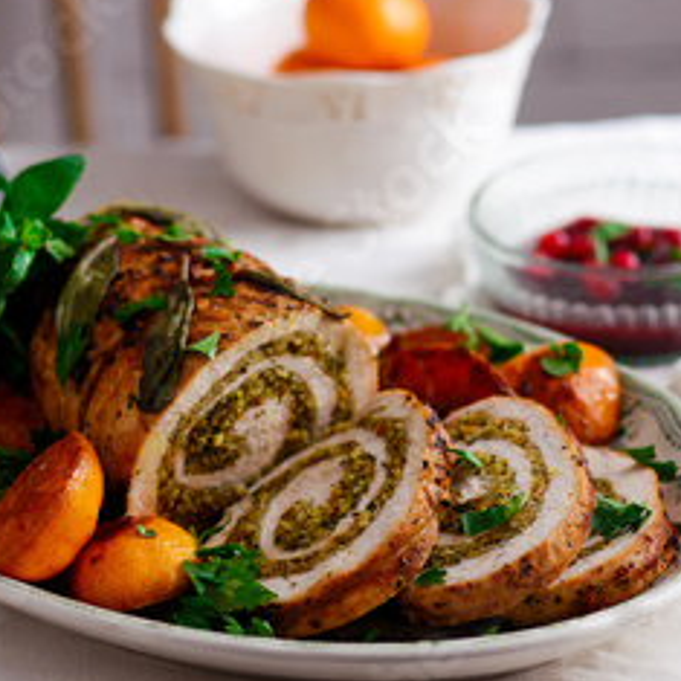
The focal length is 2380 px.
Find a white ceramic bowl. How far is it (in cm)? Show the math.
Position in the image: (357, 111)
Edges: (195, 82), (523, 82)
Size in the image = 523 - 195 = 328 px
Real size ≈ 16.3 cm
Distance from the camera = focal length × real size / size in the image = 2380 × 16.3 / 328 = 118.3 cm
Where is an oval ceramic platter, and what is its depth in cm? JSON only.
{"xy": [381, 665], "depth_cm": 80.4}
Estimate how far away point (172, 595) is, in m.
0.85
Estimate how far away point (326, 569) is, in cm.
83.7
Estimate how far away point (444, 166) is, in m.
1.19
